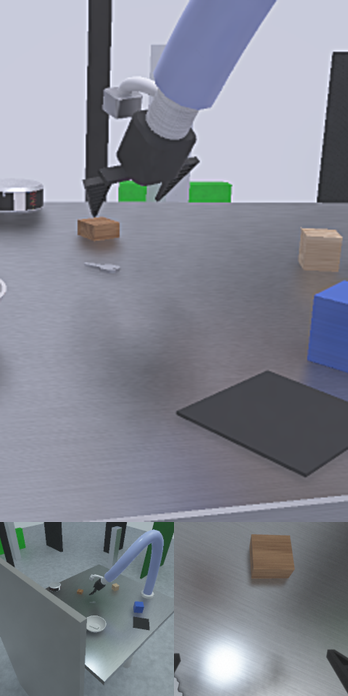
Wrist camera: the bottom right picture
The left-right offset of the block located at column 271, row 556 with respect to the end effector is 0.7 in to the right.
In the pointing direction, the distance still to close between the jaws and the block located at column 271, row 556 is 3.3 in.
